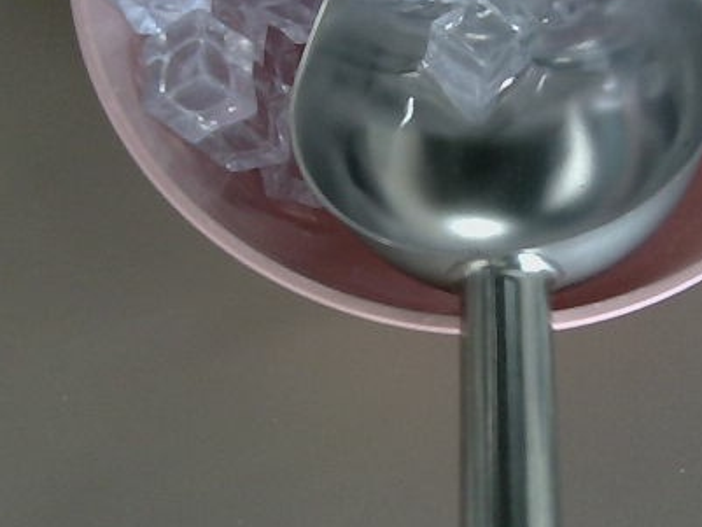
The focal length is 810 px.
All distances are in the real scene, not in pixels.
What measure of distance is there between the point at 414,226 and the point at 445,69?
4.1cm

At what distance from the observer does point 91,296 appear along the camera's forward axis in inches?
11.16

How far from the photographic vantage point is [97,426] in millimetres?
278

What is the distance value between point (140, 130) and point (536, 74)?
9.6cm

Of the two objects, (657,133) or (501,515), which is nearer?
(501,515)

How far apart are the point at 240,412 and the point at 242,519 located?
3.3 cm

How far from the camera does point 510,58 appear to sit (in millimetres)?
187

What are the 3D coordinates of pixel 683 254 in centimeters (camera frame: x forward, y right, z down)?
(18.9, 8.0, -0.2)

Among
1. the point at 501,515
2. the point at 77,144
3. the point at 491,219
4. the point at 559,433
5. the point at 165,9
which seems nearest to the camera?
the point at 501,515

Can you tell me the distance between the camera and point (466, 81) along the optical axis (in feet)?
0.61

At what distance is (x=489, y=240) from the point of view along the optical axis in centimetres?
16.8

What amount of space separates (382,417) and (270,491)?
4.2 cm

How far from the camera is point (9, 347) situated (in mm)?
284

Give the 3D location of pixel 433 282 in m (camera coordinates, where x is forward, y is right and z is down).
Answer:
(0.175, 0.018, 0.004)

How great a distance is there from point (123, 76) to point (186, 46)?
0.063 ft

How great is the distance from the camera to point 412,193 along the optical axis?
17.7cm

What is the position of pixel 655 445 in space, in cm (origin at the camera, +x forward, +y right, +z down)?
(26.1, 9.9, 6.0)

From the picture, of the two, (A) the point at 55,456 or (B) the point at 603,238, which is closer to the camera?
(B) the point at 603,238

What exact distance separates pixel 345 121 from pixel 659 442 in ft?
0.51

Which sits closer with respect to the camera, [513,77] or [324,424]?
[513,77]

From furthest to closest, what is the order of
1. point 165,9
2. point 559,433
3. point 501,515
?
point 559,433 → point 165,9 → point 501,515

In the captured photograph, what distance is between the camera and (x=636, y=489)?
26.0 cm

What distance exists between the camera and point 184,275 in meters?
0.28
